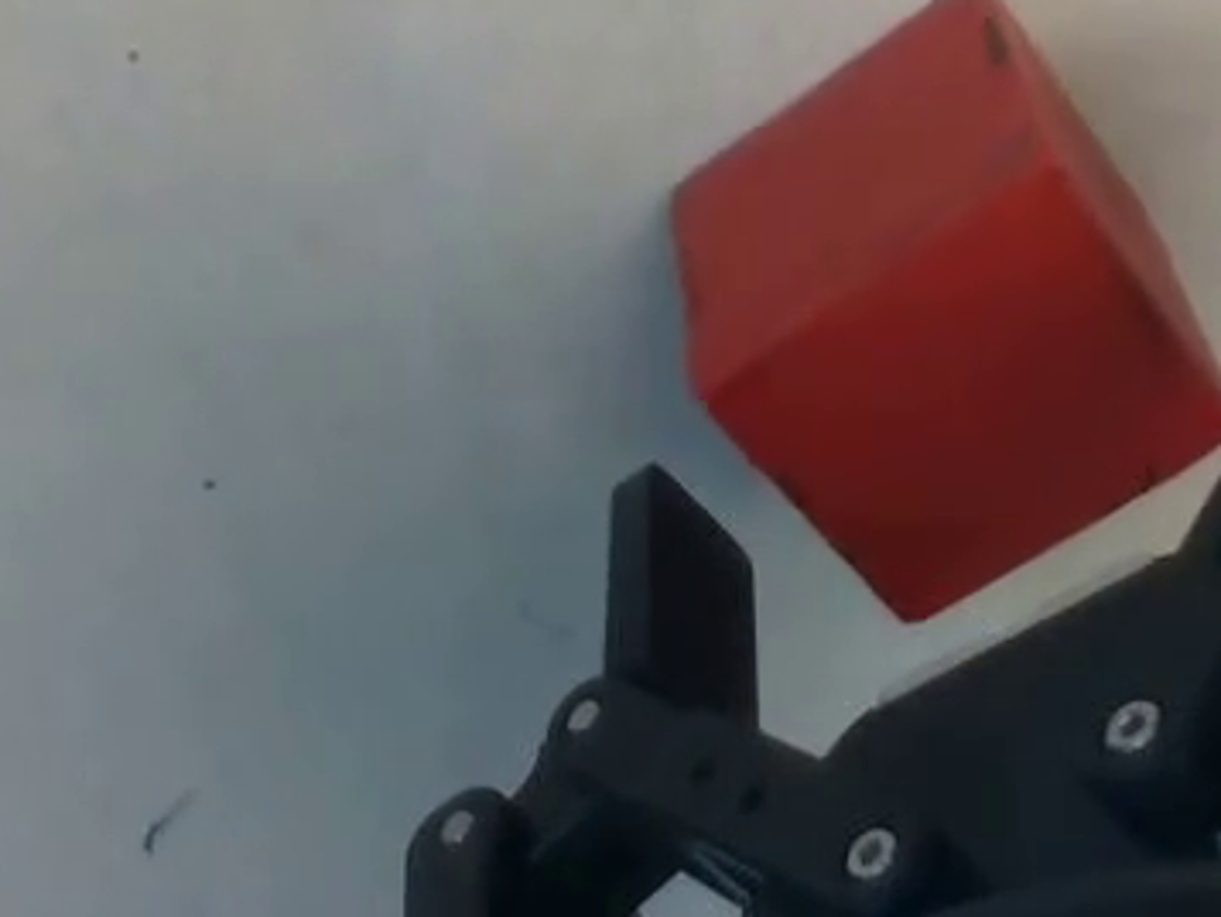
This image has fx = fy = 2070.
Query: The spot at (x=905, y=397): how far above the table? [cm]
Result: 5.2 centimeters
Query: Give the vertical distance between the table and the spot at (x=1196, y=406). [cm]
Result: 5.2 centimeters
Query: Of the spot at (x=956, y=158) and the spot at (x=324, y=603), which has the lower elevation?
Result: the spot at (x=324, y=603)
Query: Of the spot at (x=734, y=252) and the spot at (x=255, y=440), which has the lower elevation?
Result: the spot at (x=255, y=440)
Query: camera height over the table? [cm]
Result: 25.0 centimeters
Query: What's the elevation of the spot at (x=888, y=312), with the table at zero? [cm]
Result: 5.1 centimeters
